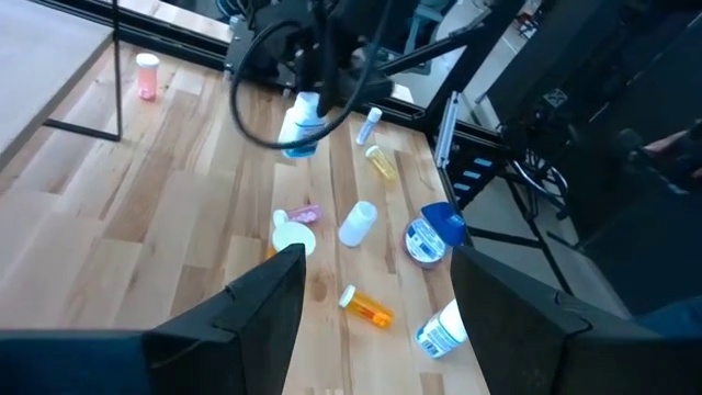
Prompt: the depth at the white bottle seen at <442, 335>?
Response: roughly 0.395 m

Prompt: What left-right and up-down translation of the end effector aligns it with the white bottle seen at <442, 335>, leaving depth alone?
Response: right 0.088 m / down 0.220 m

